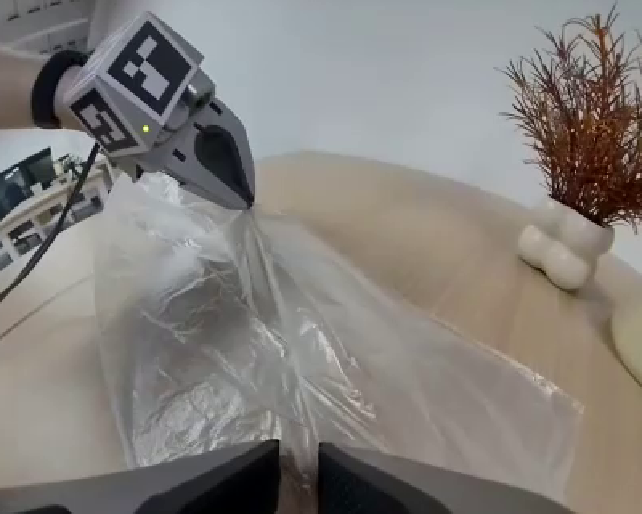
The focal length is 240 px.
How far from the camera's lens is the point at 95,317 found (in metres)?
0.16

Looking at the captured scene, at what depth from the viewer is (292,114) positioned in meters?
0.84

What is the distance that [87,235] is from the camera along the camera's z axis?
1.068 feet

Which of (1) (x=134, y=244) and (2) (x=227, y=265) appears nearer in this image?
(2) (x=227, y=265)

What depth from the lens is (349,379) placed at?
0.406ft

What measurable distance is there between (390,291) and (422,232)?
14.0 cm

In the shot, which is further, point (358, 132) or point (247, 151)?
point (358, 132)

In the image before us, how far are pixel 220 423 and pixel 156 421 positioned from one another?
0.04 meters

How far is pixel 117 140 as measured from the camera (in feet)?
0.50

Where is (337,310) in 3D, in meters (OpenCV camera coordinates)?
(0.013, 0.039, 0.174)

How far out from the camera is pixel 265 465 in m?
0.07

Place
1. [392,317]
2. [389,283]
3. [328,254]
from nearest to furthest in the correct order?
[392,317]
[389,283]
[328,254]

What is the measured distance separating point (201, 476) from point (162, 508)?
2.0 cm

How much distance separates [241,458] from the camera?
6.6 cm

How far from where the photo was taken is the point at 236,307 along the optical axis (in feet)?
0.56

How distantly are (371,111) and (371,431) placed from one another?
2.512ft

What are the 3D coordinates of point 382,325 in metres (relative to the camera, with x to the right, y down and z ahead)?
(0.044, 0.046, 0.163)

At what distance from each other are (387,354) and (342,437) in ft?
0.19

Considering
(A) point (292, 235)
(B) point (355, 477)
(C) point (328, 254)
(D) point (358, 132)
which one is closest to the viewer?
(B) point (355, 477)

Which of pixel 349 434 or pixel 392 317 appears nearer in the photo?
pixel 349 434

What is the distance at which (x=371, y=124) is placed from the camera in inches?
26.90

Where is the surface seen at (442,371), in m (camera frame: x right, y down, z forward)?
(0.076, 0.067, 0.130)

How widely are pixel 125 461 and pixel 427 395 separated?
169 millimetres
